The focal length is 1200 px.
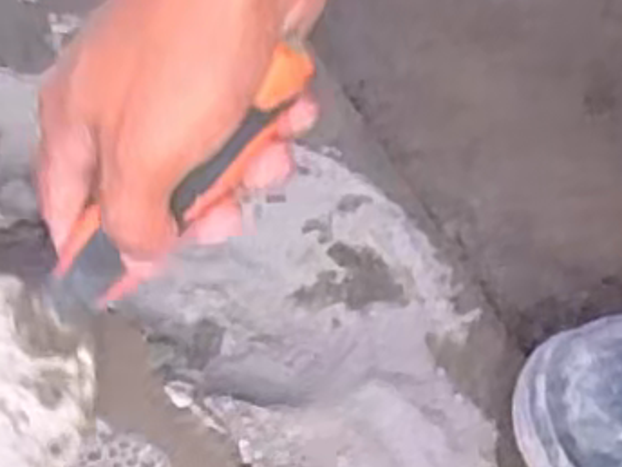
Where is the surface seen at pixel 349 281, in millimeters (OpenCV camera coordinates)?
(20, 25, 627)

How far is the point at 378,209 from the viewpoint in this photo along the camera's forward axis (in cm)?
65.3

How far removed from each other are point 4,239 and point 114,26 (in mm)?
256

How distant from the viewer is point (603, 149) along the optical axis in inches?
27.33

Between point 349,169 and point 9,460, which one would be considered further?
point 349,169

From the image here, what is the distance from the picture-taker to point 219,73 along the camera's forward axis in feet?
1.133

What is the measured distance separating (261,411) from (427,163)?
20.9cm

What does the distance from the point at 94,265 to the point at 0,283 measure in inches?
3.19

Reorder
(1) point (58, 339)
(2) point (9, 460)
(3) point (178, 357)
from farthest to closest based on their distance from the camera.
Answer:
(3) point (178, 357) → (2) point (9, 460) → (1) point (58, 339)

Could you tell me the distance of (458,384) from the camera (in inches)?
23.24

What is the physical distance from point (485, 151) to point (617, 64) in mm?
111

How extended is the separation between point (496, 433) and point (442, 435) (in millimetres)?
26

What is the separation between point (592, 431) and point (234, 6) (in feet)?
0.867

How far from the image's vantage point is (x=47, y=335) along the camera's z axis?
0.417 meters

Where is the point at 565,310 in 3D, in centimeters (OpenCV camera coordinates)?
(13.1, 4.0, 61.7)

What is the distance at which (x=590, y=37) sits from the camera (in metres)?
0.739

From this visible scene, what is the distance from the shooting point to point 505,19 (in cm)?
77.3

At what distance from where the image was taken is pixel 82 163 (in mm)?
392

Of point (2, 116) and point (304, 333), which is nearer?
point (304, 333)

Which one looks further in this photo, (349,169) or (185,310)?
(349,169)

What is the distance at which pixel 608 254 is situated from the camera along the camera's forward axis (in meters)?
0.640

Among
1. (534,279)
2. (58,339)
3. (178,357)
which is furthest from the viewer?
(534,279)

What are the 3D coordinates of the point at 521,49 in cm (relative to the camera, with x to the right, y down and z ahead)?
(13.2, -11.5, 75.2)
